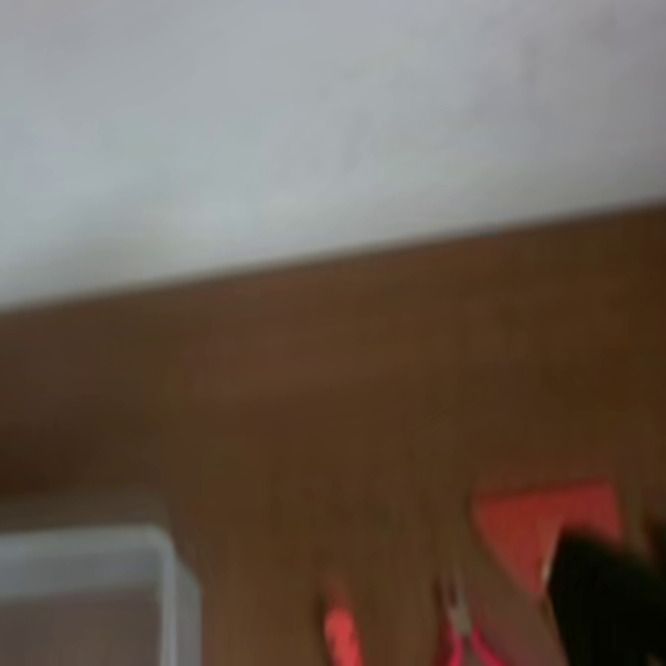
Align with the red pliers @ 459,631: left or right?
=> I'd say right.
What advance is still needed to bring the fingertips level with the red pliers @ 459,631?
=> Around 20.5 centimetres to go.
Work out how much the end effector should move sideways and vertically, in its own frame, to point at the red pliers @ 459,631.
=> Move the gripper 13.3 centimetres to the right and 27.3 centimetres down.
